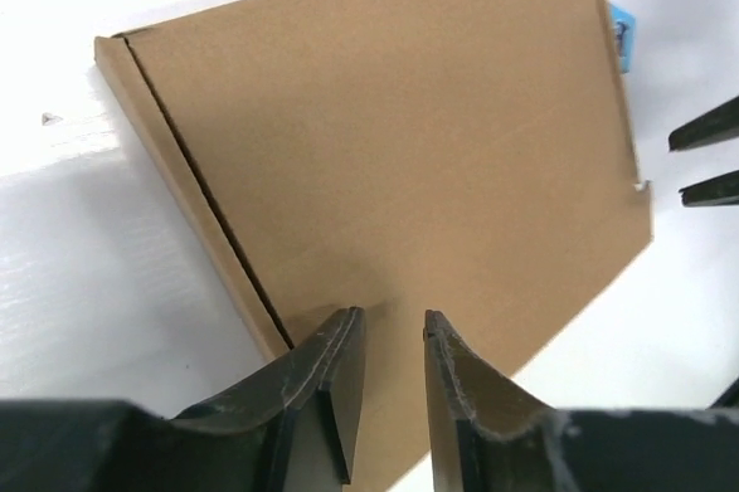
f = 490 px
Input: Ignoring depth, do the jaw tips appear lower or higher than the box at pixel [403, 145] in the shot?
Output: lower
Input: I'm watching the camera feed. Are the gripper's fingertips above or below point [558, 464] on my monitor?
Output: above
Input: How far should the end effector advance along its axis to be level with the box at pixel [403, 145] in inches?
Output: 2.2 in
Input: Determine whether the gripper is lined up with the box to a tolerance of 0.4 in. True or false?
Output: false
